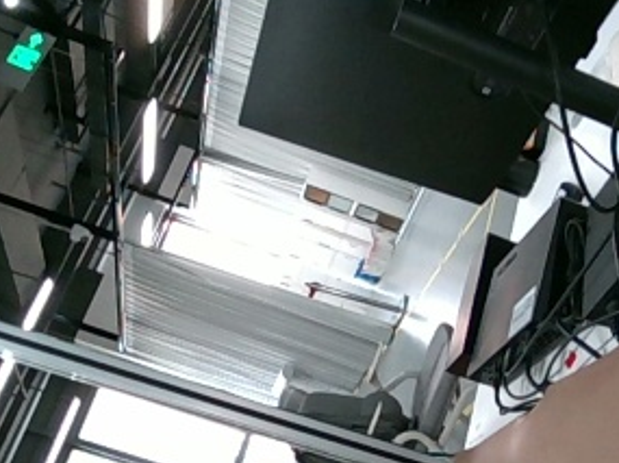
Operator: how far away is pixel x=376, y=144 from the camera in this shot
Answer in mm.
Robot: It's about 1002mm away.
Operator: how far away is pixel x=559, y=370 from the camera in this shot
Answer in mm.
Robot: It's about 972mm away.
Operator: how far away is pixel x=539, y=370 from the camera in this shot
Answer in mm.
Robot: It's about 1021mm away.
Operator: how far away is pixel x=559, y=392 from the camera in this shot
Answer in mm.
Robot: It's about 915mm away.
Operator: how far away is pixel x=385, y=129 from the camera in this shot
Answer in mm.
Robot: It's about 980mm away.
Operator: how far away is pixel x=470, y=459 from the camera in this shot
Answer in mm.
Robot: It's about 1153mm away.
